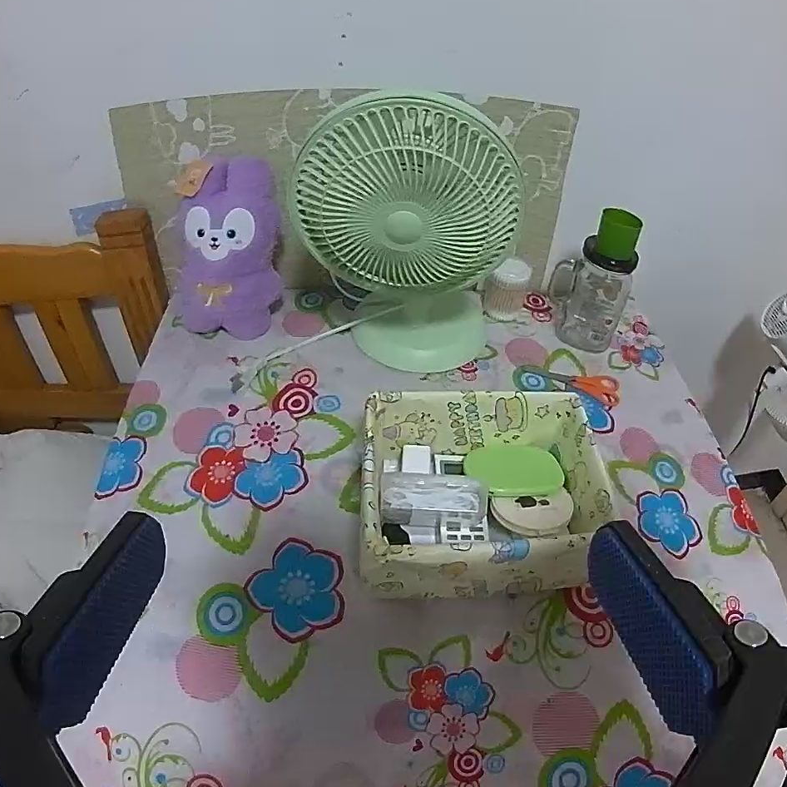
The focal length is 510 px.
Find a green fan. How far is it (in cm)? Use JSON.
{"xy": [406, 188], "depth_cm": 39.9}
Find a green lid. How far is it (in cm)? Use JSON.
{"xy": [618, 230], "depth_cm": 52.0}
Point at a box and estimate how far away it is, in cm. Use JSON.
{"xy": [447, 421], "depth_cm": 45.5}
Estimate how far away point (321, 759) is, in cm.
29.7
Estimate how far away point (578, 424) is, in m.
0.426
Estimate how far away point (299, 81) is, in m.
0.526
